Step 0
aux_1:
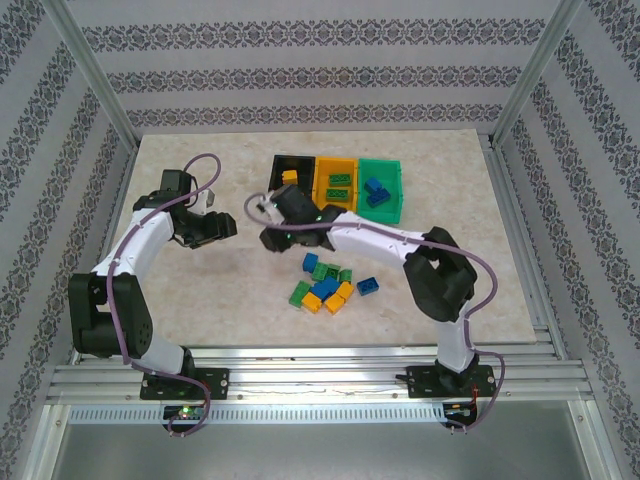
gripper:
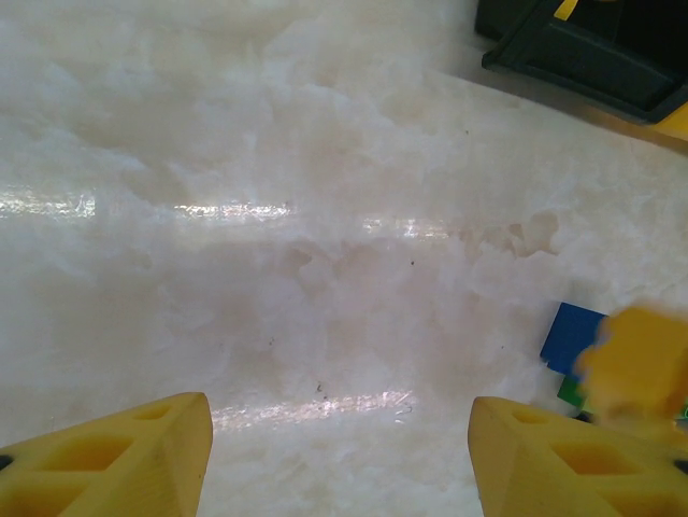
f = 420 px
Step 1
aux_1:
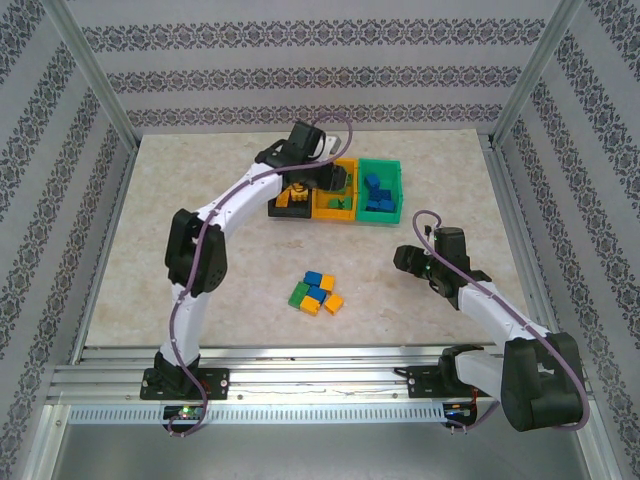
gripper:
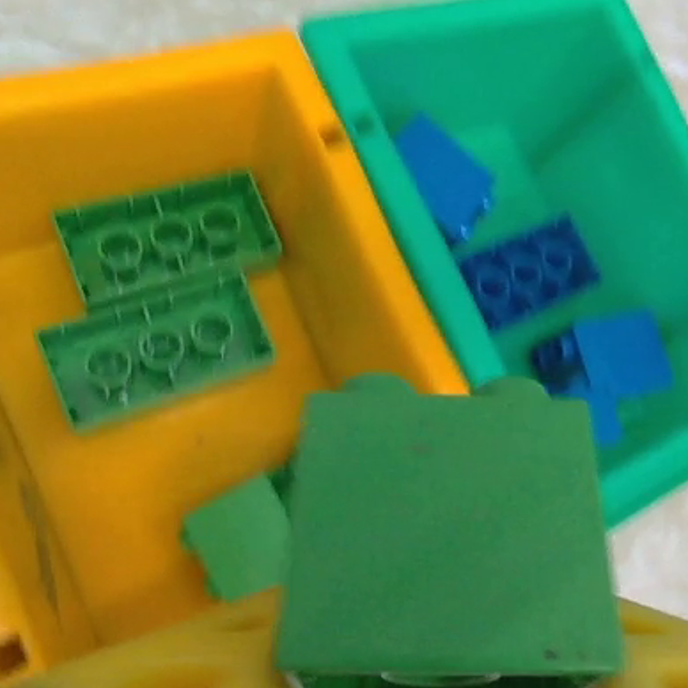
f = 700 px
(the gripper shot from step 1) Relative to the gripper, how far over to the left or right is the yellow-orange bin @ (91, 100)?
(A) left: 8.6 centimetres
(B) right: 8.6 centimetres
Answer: (A) left: 8.6 centimetres
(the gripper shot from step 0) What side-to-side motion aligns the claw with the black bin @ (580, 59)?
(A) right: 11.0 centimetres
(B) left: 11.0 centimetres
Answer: (A) right: 11.0 centimetres
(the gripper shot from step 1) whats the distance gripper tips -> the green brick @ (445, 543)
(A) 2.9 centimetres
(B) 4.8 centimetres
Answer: (A) 2.9 centimetres
